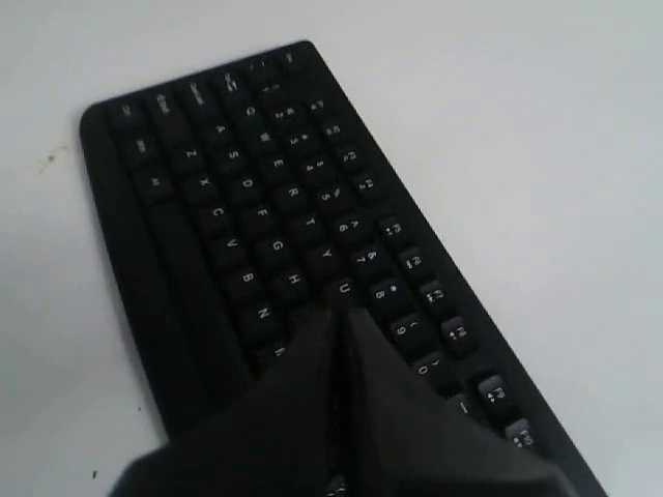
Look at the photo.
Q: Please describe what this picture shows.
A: A black keyboard lies diagonally on a white surface, with a dark, blurry shape covering part of it at the bottom of the view.
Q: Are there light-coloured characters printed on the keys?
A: Yes, there are.
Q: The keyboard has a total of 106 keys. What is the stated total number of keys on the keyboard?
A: 106 keys
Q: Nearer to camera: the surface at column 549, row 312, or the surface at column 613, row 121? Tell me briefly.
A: The surface at column 549, row 312, it seems.
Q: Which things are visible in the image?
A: A black keyboard, a white surface and a dark, blurry shape at the bottom edge are visible.
